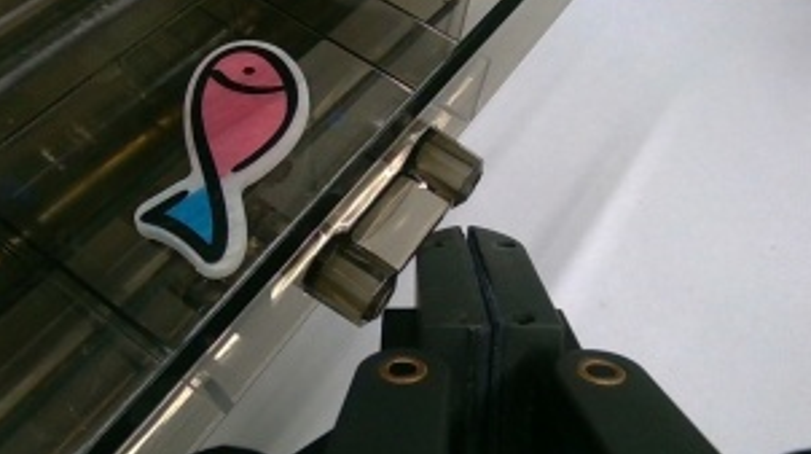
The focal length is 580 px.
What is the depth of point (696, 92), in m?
0.238
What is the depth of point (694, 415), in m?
0.175
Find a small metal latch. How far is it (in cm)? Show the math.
Pixel: (422, 178)
Opposite edges: (325, 305), (451, 137)
Span in the image = √((451 - 325)² + (305 - 137)²) = 210 px
Physical span ≈ 3.7 cm
Distance = focal length · physical span / span in the image = 580 · 3.7 / 210 = 10.2 cm
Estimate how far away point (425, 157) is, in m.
0.101
